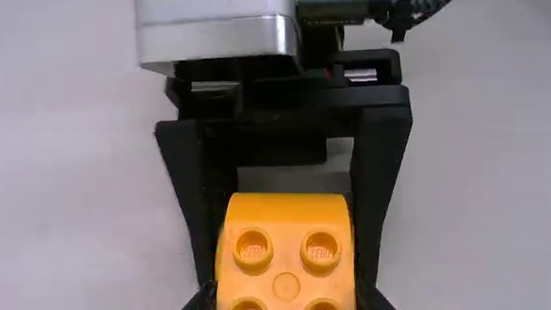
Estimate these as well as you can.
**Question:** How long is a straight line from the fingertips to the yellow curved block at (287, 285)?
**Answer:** roughly 0.5 inches

